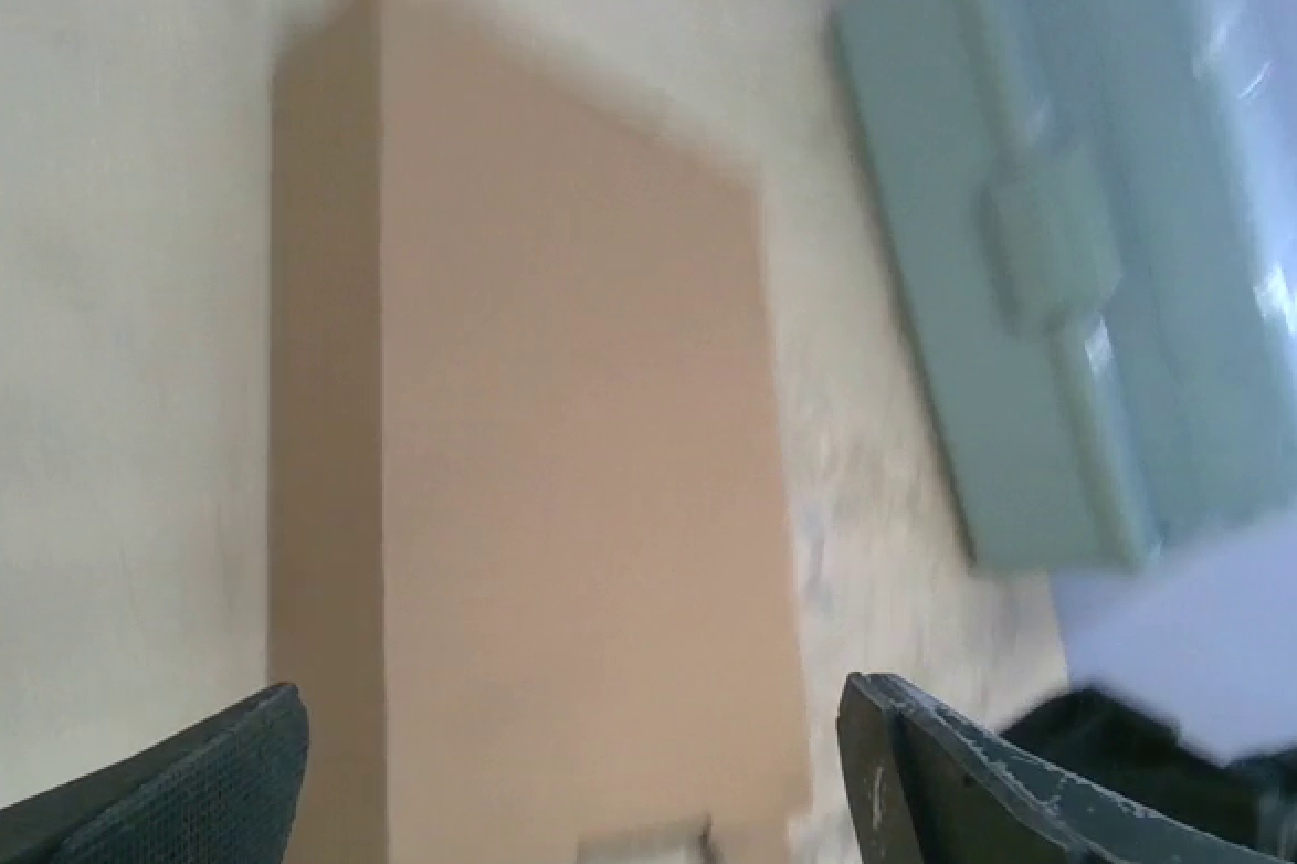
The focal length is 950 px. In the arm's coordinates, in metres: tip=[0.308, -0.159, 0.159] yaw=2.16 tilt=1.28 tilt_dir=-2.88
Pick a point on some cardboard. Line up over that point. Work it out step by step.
Cardboard: pixel (535, 630)
Where the gripper would land: (177, 742)
Offset right in the image ≈ 0.071 m
Offset up in the image ≈ 0.032 m
Image right, in the arm's axes = (cos(yaw), sin(yaw)) = (cos(2.16), sin(2.16)) = (-0.556, 0.831)
Image up, in the arm's axes = (-sin(yaw), cos(yaw)) = (-0.831, -0.556)
Move = offset right × image right + offset up × image up = 0.071 × (-0.556, 0.831) + 0.032 × (-0.831, -0.556) = (-0.066, 0.041) m
Target = tip + move = (0.308, -0.159) + (-0.066, 0.041) = (0.242, -0.118) m
Distance to move = √((-0.066)² + 0.041²) = 0.078 m
Lined up before moving (within 0.02 m)? 0.078 ≥ 0.02, so no
